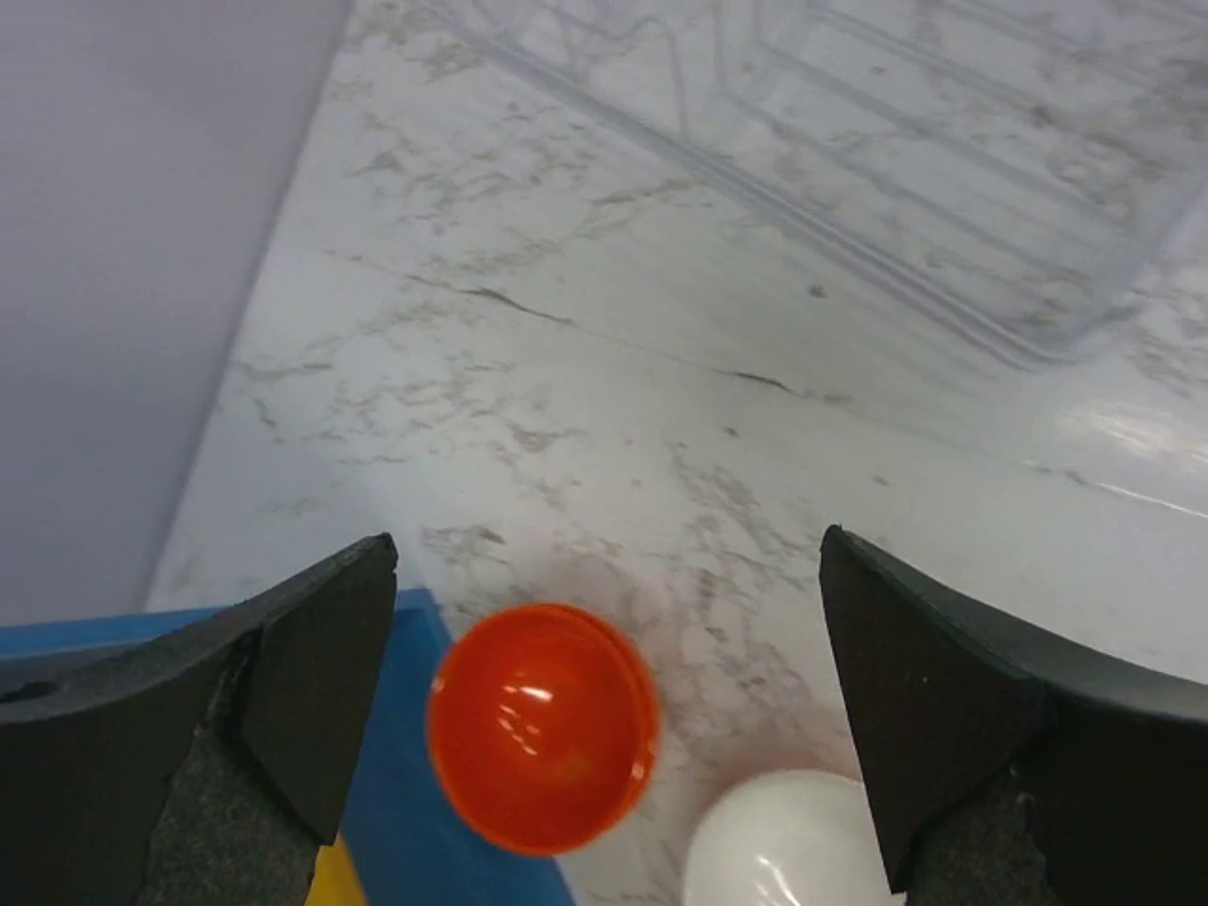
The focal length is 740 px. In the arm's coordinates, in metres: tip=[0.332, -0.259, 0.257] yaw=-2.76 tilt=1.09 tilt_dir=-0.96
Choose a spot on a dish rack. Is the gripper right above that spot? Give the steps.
Dish rack: at (991, 159)
Where the gripper would land: (809, 561)
Offset right in the image ≈ 0.098 m
Offset up in the image ≈ 0.189 m
Image right, in the arm's axes = (cos(yaw), sin(yaw)) = (cos(-2.76), sin(-2.76)) = (-0.928, -0.372)
Image up, in the arm's axes = (-sin(yaw), cos(yaw)) = (0.372, -0.928)
Move = offset right · image right + offset up · image up = 0.098 · (-0.928, -0.372) + 0.189 · (0.372, -0.928) = (-0.021, -0.212) m
Target = tip + move = (0.332, -0.259) + (-0.021, -0.212) = (0.311, -0.471) m
Distance to move = √((-0.021)² + (-0.212)²) = 0.213 m
Lined up (within 0.02 m)? 0.213 ≥ 0.02, so no
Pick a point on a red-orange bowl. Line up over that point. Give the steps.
Red-orange bowl: at (542, 703)
Where the gripper would land: (809, 561)
Offset right in the image ≈ -0.133 m
Offset up in the image ≈ -0.072 m
Image right, in the arm's axes = (cos(yaw), sin(yaw)) = (cos(-2.76), sin(-2.76)) = (-0.928, -0.372)
Image up, in the arm's axes = (-sin(yaw), cos(yaw)) = (0.372, -0.928)
Move = offset right · image right + offset up · image up = -0.133 · (-0.928, -0.372) + (-0.072) · (0.372, -0.928) = (0.097, 0.116) m
Target = tip + move = (0.332, -0.259) + (0.097, 0.116) = (0.429, -0.143) m
Distance to move = √(0.097² + 0.116²) = 0.151 m
Already lined up (within 0.02 m)? 0.151 ≥ 0.02, so no
